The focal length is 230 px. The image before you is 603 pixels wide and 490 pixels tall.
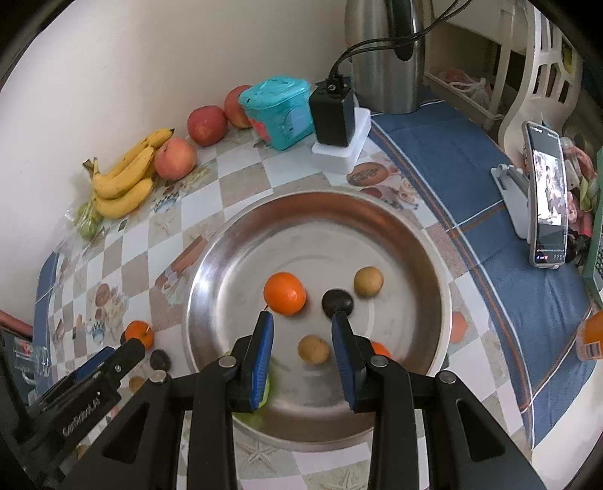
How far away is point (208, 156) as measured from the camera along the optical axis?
1.109ft

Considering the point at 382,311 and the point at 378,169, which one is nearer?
the point at 382,311

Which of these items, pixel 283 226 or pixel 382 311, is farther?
pixel 283 226

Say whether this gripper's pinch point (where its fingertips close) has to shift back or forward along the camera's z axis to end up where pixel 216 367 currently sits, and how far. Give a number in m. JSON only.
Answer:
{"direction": "back", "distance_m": 0.056}

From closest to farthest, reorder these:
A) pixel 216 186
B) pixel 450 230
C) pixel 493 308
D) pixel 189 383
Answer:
1. pixel 189 383
2. pixel 493 308
3. pixel 450 230
4. pixel 216 186

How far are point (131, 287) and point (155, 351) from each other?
0.117m

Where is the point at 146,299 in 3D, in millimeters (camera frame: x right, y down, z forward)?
(-201, 53, 250)

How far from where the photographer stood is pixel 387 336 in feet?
0.593

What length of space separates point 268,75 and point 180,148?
224 mm

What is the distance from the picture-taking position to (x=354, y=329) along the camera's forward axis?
0.624 ft

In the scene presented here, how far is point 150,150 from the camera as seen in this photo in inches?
11.70

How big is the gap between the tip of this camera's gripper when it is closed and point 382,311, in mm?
94

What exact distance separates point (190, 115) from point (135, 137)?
5.80 inches

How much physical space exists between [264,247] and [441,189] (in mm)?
213

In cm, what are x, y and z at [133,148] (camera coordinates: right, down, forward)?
(-30.6, -20.3, 30.5)

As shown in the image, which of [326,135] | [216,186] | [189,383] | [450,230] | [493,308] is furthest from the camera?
[216,186]

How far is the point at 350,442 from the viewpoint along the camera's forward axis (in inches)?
4.92

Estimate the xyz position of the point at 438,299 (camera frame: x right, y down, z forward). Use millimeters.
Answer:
(108, 31, 156)

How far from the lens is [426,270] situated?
0.562 ft

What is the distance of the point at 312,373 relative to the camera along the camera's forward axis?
182 millimetres

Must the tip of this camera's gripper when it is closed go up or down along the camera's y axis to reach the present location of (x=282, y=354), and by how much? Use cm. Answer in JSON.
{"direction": "down", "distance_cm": 4.8}

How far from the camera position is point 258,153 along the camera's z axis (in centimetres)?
30.6

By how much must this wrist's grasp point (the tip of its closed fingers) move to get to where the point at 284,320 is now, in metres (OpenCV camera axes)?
(-0.016, 0.020, 0.077)

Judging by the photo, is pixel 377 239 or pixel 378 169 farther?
pixel 378 169

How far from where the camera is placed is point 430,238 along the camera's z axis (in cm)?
20.5

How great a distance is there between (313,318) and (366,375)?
129 mm

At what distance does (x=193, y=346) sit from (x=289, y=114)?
282 mm
